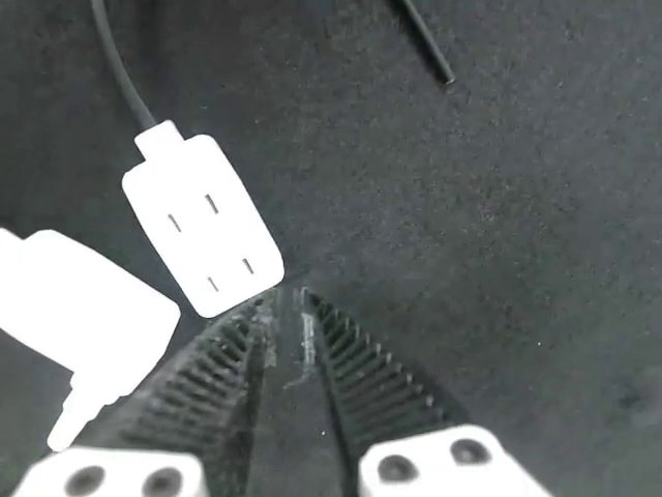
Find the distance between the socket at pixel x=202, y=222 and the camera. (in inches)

5.4 inches

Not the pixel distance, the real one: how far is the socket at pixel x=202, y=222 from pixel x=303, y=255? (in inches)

1.6 inches

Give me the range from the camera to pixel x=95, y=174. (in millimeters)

144 millimeters

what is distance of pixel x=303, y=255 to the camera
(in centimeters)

16.3 centimeters

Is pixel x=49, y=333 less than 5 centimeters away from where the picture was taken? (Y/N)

N

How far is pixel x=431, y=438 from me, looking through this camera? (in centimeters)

8.0 centimeters

